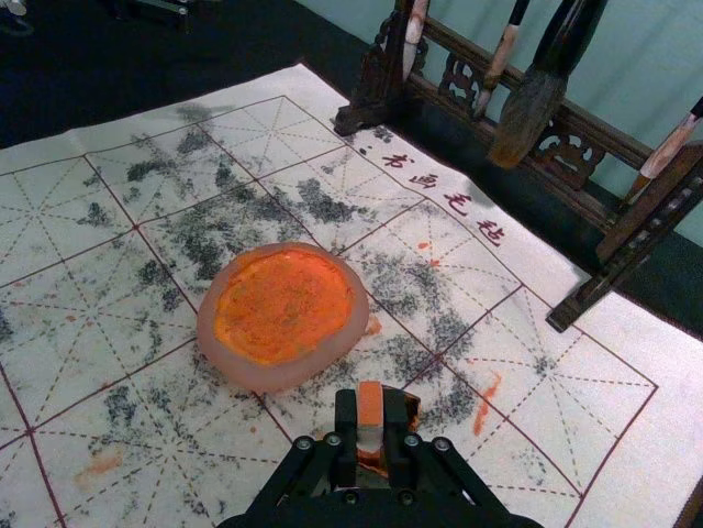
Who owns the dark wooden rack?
I can't tell from the photo who owns the rack.
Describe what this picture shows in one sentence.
A robot gripper holds a small orange-topped object over a stained, gridded calligraphy mat, with a round dish of orange pigment and a dark wooden rack of hanging brushes nearby.
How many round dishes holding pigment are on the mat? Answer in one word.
One
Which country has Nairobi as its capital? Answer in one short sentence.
Nairobi is the capital of Kenya.
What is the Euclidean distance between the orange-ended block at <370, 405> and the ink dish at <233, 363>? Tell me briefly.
~10.9 centimetres
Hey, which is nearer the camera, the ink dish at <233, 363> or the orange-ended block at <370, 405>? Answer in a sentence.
The closer one is the orange-ended block.
